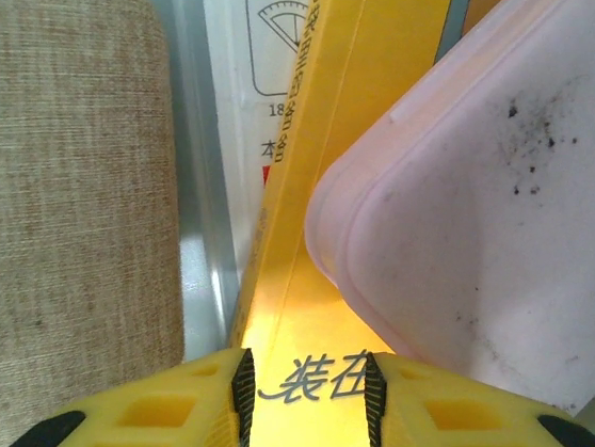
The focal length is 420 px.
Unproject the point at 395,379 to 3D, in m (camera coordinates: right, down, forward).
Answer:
(0.018, 0.028, 0.076)

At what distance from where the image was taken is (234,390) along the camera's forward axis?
75 mm

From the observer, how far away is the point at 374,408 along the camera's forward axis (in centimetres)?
8.6

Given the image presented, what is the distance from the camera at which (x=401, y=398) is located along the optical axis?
69 mm

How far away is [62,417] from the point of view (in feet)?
0.208

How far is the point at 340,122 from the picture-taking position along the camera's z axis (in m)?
0.103

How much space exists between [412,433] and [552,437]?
1.9cm

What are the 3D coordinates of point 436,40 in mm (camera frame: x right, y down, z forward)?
(35, -46, 104)

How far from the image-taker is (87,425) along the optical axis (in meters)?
0.062

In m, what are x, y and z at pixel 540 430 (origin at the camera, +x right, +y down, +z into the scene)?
(0.035, 0.030, 0.059)

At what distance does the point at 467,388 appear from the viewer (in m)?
0.072

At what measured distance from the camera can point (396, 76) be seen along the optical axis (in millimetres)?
103

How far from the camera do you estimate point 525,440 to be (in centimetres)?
5.7

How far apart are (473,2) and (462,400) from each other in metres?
0.094

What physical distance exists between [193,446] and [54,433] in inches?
0.80
